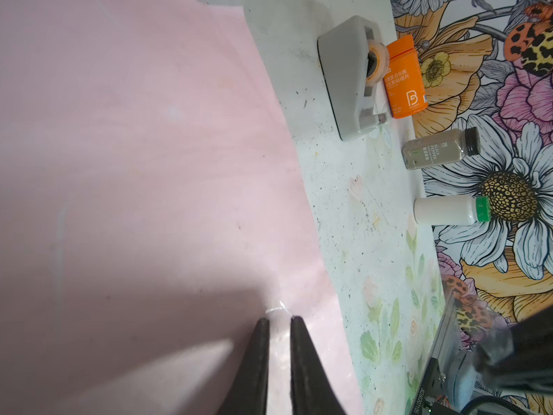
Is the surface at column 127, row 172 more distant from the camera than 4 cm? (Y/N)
Y
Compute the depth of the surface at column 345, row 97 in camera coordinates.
Estimated at 26.5 cm.
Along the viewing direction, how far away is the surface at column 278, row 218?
Estimated at 10.5 cm.
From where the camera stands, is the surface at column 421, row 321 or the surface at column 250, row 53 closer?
Looks like the surface at column 250, row 53.
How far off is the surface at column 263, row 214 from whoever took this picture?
I'd say 9.9 cm.
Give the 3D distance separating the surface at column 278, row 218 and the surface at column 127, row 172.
approx 5.9 cm
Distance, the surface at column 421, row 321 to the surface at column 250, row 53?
The distance is about 50.0 cm.
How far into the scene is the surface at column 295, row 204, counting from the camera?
Roughly 11.3 cm.
